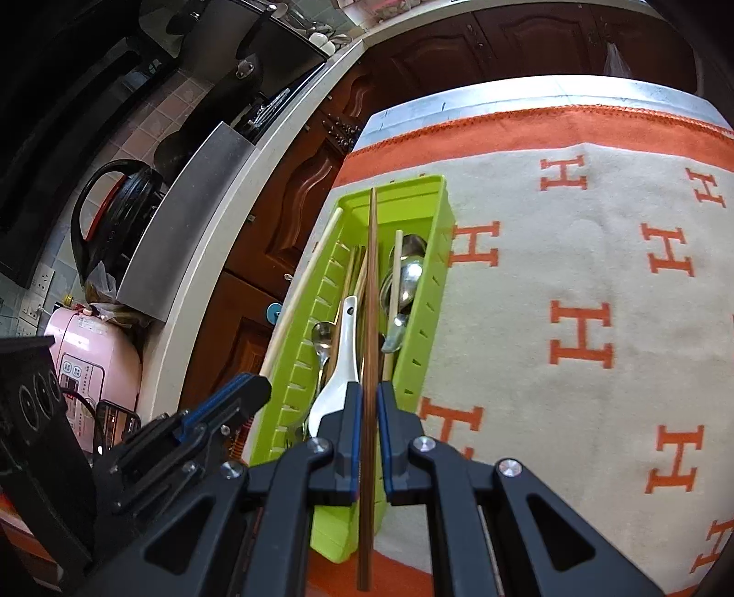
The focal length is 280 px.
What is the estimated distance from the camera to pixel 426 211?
0.244 metres

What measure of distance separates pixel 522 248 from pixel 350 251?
16.6cm

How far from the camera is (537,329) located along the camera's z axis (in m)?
0.163

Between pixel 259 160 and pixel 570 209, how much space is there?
425mm

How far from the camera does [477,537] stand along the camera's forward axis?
43 mm

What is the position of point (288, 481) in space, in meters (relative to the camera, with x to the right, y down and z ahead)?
(-0.021, 0.043, 0.062)

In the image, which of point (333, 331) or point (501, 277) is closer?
point (501, 277)

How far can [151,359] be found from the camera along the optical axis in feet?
1.092

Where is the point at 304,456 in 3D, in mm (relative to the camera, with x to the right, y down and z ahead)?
(-18, 40, 72)

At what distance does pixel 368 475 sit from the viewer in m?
0.109

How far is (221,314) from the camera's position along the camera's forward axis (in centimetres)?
37.6

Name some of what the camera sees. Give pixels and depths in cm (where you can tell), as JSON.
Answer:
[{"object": "pink appliance", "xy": [91, 358]}, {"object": "white ceramic spoon", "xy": [336, 381], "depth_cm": 21.8}, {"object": "cloth", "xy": [573, 276], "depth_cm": 15.8}, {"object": "dark brown chopstick", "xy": [371, 276]}, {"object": "lime green utensil tray", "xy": [431, 294], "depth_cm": 19.4}]

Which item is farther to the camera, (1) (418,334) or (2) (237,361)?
(2) (237,361)

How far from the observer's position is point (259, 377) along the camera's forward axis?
0.487 ft

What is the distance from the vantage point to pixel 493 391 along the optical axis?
16.7 centimetres

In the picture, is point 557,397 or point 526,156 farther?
point 526,156

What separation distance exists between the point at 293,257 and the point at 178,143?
685mm

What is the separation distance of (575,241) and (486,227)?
3.06 inches
